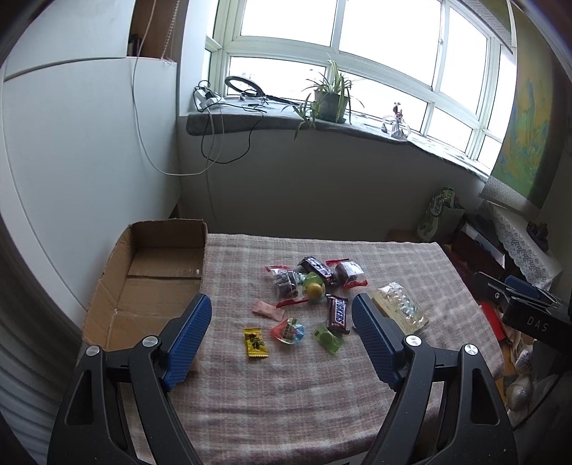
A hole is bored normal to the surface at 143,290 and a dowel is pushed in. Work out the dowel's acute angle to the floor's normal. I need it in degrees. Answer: 1
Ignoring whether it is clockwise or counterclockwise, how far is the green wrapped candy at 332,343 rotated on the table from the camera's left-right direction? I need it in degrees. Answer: 49
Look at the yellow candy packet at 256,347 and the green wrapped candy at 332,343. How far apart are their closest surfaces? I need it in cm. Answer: 8
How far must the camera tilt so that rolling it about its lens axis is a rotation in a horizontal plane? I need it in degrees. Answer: 53
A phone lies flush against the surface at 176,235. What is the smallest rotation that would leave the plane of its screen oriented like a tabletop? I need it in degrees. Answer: 80
